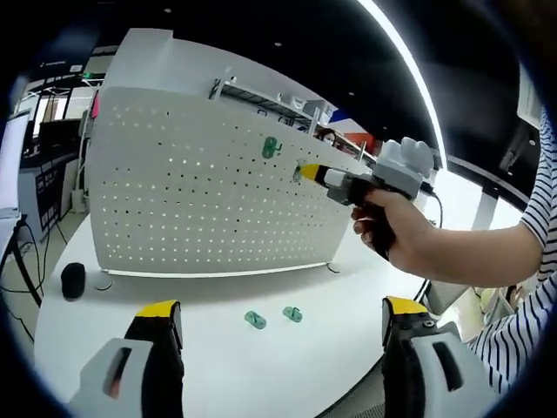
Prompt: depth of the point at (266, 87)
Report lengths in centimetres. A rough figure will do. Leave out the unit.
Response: 249

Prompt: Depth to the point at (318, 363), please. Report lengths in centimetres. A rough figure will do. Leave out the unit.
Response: 25

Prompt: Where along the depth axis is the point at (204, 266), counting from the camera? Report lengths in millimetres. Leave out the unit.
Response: 388

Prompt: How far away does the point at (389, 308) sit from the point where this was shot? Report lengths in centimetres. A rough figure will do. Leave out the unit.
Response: 8

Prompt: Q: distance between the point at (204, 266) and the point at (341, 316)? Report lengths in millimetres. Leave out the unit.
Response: 357

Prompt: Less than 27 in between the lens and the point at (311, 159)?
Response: Yes.

